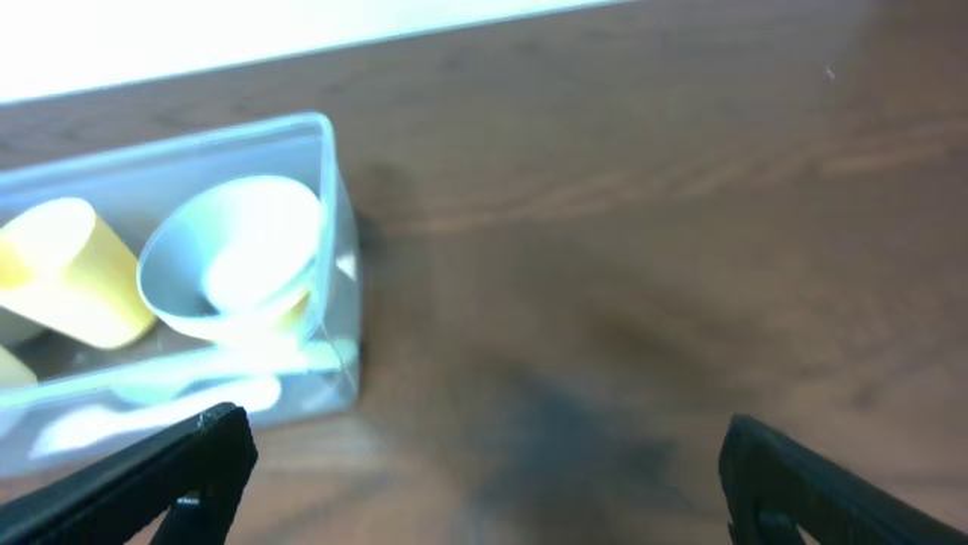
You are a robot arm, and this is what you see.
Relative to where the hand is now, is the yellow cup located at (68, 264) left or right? Left
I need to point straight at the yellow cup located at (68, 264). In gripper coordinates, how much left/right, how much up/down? 0.239 m left, then 0.042 m down
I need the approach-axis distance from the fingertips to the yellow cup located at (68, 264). 0.184 m
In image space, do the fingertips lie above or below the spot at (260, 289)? Below
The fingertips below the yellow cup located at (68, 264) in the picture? Yes
